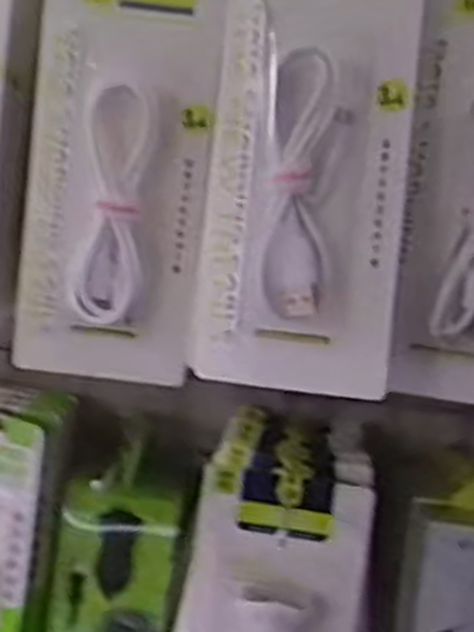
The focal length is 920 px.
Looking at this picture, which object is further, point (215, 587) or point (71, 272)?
point (215, 587)

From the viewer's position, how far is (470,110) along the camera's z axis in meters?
0.412

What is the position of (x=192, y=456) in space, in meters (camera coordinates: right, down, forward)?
(-0.031, 0.097, 0.651)

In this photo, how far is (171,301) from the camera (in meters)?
0.435

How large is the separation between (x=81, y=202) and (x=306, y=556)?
242mm

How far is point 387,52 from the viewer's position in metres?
0.383

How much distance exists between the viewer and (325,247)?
38.5 cm

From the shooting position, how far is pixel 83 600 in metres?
0.590

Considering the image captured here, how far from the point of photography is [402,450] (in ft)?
2.198

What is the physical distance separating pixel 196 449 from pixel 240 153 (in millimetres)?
310

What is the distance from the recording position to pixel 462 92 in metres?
0.410

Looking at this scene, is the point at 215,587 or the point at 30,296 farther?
the point at 215,587

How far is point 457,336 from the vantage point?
0.424 meters

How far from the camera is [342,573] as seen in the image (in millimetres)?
530

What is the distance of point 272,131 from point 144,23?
0.280 feet

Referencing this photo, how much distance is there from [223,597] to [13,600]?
149mm

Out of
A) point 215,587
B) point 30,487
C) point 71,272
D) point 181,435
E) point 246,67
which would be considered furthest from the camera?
point 181,435

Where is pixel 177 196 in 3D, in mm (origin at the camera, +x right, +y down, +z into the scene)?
(-28, -56, 426)

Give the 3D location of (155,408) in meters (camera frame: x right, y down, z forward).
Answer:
(-0.057, 0.064, 0.652)

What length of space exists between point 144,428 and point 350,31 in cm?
35.1

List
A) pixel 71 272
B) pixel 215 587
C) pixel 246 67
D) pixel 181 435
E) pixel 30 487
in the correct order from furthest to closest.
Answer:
pixel 181 435 → pixel 30 487 → pixel 215 587 → pixel 71 272 → pixel 246 67
